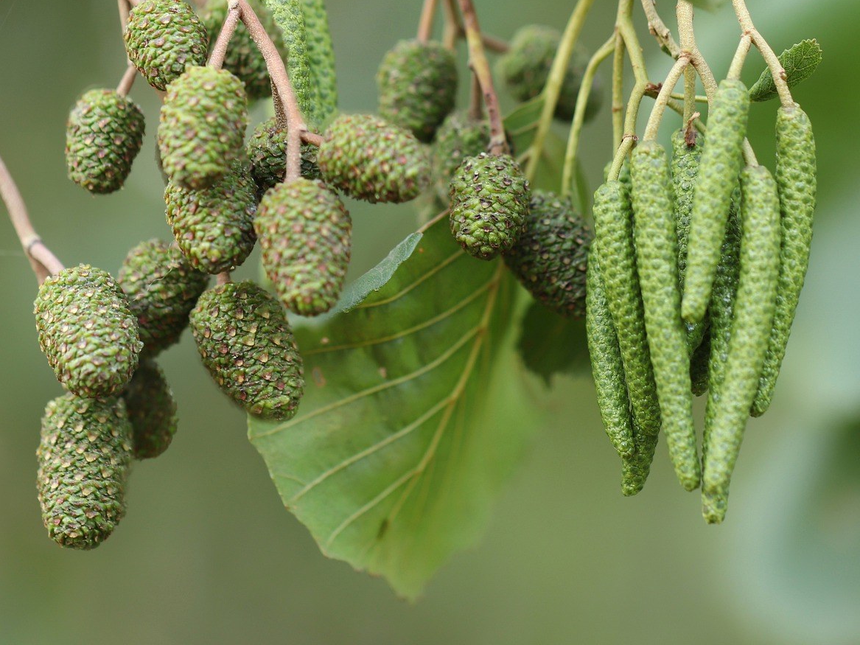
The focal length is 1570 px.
- To pick up the small green cone at (84,469), how wide is it across? (in cm)
- 1.0 centimeters
- The small green cone at (84,469) length? (in cm)
- 1.7 centimeters
- longest dimension the green alder cone at (745,335)
(in cm)
- 3.8 centimeters
